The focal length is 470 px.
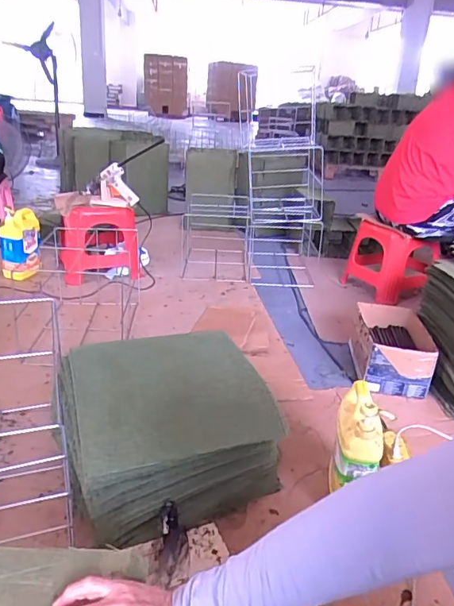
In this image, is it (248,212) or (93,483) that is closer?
(93,483)

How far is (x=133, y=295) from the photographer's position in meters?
1.644

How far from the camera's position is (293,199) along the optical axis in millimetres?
2189

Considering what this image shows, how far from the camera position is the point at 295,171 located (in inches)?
85.26

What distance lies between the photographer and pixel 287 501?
2.941 feet

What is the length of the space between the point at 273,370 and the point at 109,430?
2.076ft

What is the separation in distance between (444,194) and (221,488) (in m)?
1.259

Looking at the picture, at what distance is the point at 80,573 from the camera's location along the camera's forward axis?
0.453m

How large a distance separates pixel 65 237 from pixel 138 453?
1174mm

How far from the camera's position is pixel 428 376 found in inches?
47.35

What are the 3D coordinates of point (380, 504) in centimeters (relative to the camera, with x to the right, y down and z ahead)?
(12.2, 16.0, 37.8)

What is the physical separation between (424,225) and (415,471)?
56.17 inches

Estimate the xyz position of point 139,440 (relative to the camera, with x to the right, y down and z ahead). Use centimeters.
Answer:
(-13.7, 21.4, 74.0)

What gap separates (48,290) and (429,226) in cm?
134.9

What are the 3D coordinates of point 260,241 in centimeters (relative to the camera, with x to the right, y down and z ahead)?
(15.6, -28.3, 217.0)

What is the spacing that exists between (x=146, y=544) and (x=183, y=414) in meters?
0.214

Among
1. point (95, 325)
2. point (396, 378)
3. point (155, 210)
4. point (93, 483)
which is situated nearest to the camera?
point (93, 483)

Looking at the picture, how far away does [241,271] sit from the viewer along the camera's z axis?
1964 millimetres

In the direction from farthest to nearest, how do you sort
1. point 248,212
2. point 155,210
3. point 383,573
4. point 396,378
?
point 155,210 > point 248,212 > point 396,378 > point 383,573

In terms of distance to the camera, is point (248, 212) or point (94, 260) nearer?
point (94, 260)

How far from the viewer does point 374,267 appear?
199.1 cm

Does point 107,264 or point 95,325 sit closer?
point 95,325

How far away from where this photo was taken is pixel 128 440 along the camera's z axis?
73.8cm
